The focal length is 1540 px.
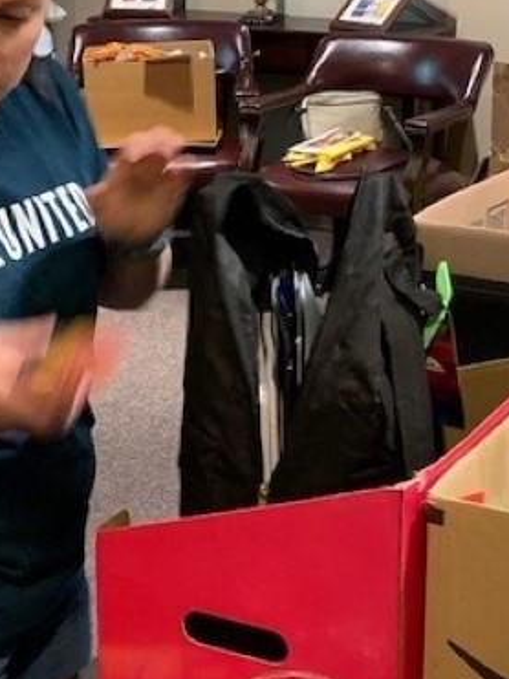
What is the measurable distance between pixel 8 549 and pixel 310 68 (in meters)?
4.09

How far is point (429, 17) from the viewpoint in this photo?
536 cm

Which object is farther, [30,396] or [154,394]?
[154,394]

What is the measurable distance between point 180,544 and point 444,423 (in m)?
0.39

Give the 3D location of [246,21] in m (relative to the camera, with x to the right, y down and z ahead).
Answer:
(-0.03, -1.12, 5.43)

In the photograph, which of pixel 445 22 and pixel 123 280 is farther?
pixel 445 22

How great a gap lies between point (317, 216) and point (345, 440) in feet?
10.7

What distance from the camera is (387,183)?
146 cm

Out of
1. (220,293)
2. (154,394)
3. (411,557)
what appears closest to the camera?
(411,557)

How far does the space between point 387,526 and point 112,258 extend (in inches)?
18.5

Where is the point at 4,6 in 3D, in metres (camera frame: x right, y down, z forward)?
(-0.20, -0.27, 1.23)

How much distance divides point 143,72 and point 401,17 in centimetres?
100

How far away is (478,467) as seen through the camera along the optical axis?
4.05 ft

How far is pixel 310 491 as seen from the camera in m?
1.31

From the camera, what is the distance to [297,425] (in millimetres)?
1312

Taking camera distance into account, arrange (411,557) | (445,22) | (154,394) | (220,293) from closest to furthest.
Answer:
(411,557) < (220,293) < (154,394) < (445,22)

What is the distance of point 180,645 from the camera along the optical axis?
1.23 meters

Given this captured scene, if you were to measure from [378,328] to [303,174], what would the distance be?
11.1ft

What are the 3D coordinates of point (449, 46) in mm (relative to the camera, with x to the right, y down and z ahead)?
(625, -940, 4959)

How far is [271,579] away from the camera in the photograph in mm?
1170

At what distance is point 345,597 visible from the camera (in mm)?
1154

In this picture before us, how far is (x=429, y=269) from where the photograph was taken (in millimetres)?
2021

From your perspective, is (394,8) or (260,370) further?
(394,8)
